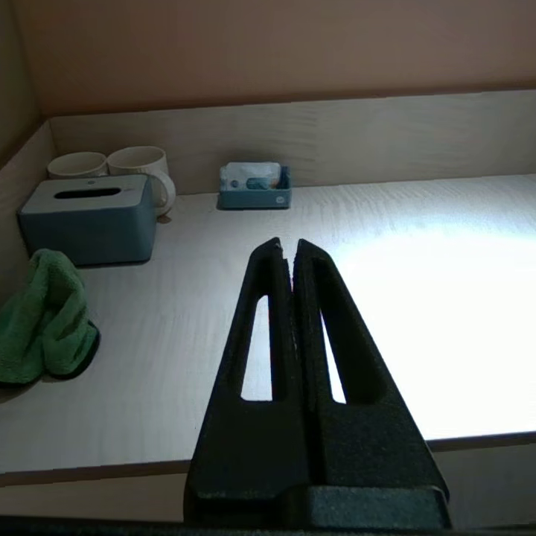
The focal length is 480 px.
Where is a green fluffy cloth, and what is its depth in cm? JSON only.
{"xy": [43, 337], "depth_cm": 49.6}
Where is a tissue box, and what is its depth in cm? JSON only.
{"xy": [85, 217], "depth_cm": 62.0}
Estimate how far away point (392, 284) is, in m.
0.61
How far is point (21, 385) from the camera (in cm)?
49.7
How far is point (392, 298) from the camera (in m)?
0.59
